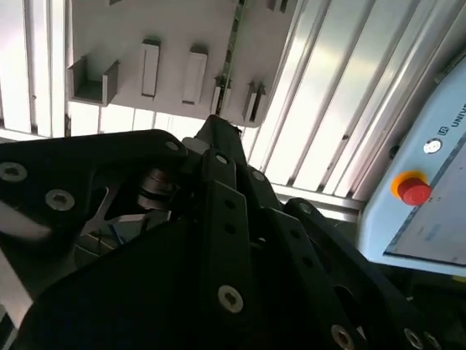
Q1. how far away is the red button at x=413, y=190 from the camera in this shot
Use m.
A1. About 0.341 m.

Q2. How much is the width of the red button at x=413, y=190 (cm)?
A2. About 3.0 cm.

